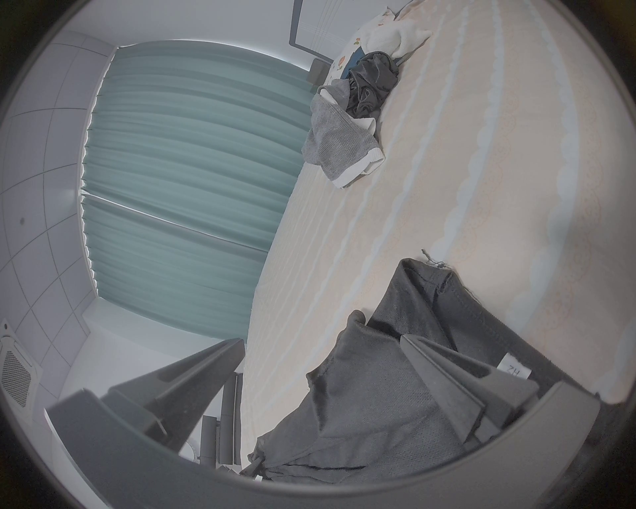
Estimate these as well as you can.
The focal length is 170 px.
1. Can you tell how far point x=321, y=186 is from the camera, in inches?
~19.6 in
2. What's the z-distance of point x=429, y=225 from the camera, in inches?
~5.5 in
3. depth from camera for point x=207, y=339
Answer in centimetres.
~207.5 cm
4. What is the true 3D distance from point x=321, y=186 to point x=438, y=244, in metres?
~0.430 m
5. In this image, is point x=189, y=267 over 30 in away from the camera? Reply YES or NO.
YES
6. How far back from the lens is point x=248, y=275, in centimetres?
~182.8 cm
